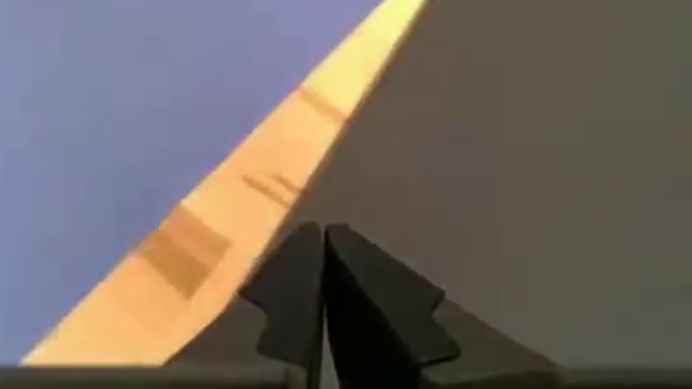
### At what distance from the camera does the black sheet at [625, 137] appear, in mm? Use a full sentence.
The estimated depth of the black sheet at [625, 137] from the camera is 164mm.

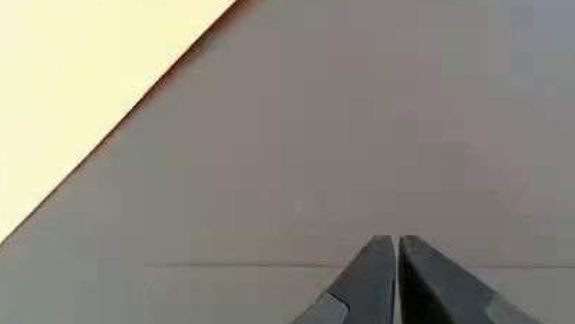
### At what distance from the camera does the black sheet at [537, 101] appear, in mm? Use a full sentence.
The estimated depth of the black sheet at [537, 101] from the camera is 127mm.

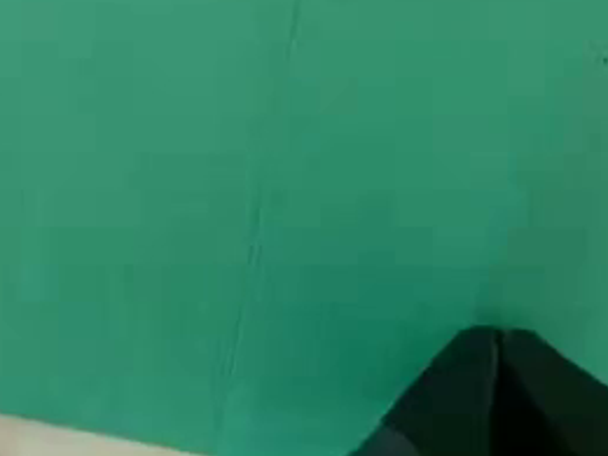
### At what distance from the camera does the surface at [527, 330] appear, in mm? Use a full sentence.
The estimated depth of the surface at [527, 330] from the camera is 104mm.

